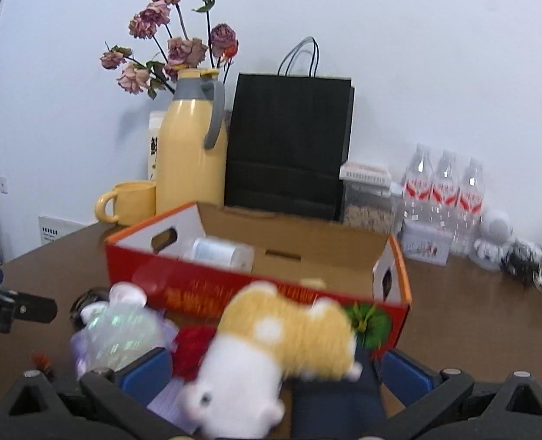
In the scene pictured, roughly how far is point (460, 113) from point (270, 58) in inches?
18.28

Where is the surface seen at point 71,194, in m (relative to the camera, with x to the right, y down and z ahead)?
(-0.760, -0.126, 1.068)

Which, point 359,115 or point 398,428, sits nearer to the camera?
point 398,428

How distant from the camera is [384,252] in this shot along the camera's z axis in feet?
1.515

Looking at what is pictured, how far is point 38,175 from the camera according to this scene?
1119 millimetres

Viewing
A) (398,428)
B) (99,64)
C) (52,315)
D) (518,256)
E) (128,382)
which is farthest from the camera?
(99,64)

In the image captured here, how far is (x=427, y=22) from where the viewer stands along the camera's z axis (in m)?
0.591

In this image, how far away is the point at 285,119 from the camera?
0.655 meters

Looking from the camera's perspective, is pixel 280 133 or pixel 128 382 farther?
pixel 280 133

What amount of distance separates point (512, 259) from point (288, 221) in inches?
20.97

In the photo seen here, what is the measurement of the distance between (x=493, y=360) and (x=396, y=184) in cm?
38.1

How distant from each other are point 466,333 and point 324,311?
25.6cm

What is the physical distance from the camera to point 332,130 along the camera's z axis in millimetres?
617

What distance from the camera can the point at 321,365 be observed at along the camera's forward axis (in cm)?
20.2

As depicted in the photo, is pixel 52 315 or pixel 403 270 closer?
pixel 52 315

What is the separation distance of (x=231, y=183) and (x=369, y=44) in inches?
18.20

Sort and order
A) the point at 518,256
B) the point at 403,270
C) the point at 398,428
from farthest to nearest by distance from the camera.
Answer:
the point at 518,256 → the point at 403,270 → the point at 398,428

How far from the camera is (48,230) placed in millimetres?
1162

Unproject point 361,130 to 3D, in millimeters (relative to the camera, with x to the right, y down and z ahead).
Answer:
(204, -213, 708)

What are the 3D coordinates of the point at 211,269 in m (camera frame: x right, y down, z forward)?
(-0.056, 0.046, 0.299)

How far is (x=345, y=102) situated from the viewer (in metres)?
0.591

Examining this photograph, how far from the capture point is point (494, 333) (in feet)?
1.123

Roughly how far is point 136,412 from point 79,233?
60.9 centimetres
